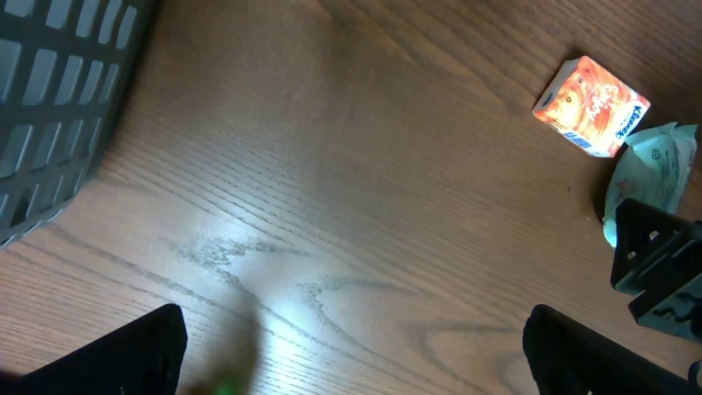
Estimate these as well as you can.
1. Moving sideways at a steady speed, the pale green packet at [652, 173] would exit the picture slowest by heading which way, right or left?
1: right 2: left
2: left
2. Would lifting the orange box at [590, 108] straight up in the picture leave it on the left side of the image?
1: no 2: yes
1: no
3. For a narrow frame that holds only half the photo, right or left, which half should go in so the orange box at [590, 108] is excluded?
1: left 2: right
1: left
